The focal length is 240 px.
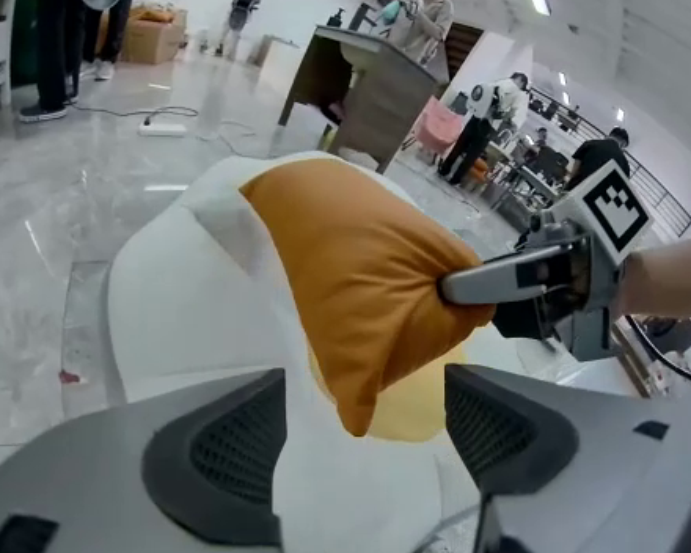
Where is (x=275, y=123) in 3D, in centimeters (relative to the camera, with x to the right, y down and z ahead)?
(-53.3, -111.1, 150.8)

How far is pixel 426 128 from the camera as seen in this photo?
8.372ft

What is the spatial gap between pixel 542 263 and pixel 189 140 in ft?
4.40

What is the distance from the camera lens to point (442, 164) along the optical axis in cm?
264.7

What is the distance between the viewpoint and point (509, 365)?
53.5cm

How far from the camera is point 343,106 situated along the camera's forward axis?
145.6cm

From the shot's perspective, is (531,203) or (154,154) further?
(531,203)

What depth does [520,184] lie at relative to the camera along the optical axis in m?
2.96

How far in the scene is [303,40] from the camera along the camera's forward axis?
10.641 feet

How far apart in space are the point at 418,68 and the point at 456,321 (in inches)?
50.72

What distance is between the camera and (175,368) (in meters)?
0.21

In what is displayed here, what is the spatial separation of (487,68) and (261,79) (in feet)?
12.13

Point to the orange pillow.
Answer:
(352,274)

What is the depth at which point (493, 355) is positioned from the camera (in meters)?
0.53

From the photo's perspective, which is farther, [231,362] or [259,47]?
[259,47]

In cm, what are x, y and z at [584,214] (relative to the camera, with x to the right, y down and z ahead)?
(18.7, -4.5, 12.9)

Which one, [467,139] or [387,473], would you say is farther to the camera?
[467,139]

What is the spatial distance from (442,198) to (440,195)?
0.10 metres
